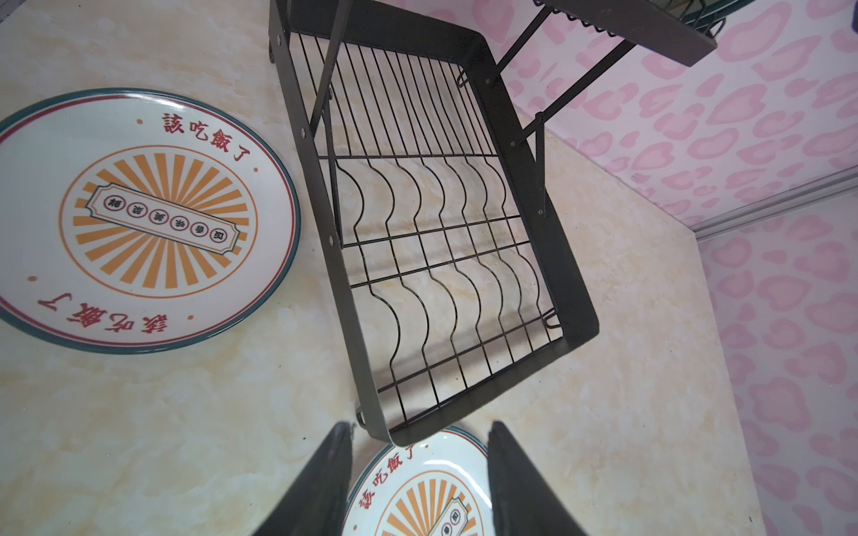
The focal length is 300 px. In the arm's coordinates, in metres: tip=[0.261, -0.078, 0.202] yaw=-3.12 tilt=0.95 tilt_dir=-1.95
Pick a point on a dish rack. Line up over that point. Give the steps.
Dish rack: pixel (463, 298)
Spot straight below the gripper: (311, 411)
Gap right in the image ≈ 0.154 m
Gap up in the image ≈ 0.109 m
Image right, in the arm's axes = (cos(yaw), sin(yaw)) = (cos(-3.12), sin(-3.12)) = (-1.000, -0.022)
Image up, in the arm's axes = (-sin(yaw), cos(yaw)) = (0.022, -1.000)
Move = gap right × image right + gap up × image up = 0.154 × (-1.000, -0.022) + 0.109 × (0.022, -1.000) = (-0.152, -0.112) m
Target = tip + move = (0.261, -0.078) + (-0.152, -0.112) = (0.109, -0.190) m
Length of the move = √((-0.152)² + (-0.112)²) = 0.189 m
Already lined up (within 0.02 m)? 0.189 ≥ 0.02, so no
